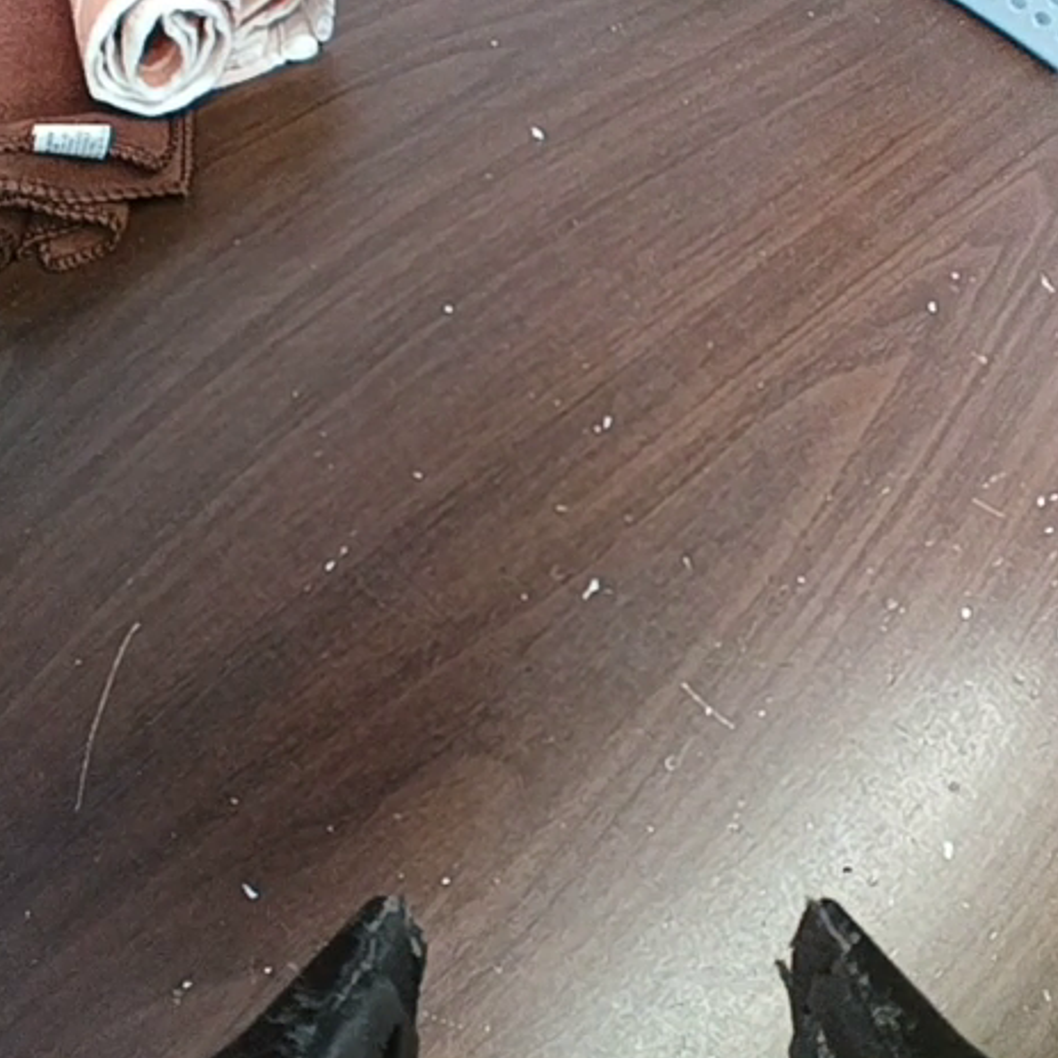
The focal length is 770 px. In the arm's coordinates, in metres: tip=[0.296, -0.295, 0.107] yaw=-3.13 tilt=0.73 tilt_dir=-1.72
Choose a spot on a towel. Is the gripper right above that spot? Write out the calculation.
Towel: pixel (165, 39)
Going straight down, the gripper lands at: (547, 862)
Error right in the image ≈ -0.132 m
Error up in the image ≈ 0.228 m
Image right, in the arm's axes = (cos(yaw), sin(yaw)) = (cos(-3.13), sin(-3.13)) = (-1.000, -0.012)
Image up, in the arm's axes = (-sin(yaw), cos(yaw)) = (0.012, -1.000)
Move = error right × image right + error up × image up = -0.132 × (-1.000, -0.012) + 0.228 × (0.012, -1.000) = (0.135, -0.226) m
New position = tip + move = (0.296, -0.295) + (0.135, -0.226) = (0.431, -0.521) m
Length of the move = √(0.135² + (-0.226)²) = 0.263 m
Lined up (within 0.02 m)? 0.263 ≥ 0.02, so no
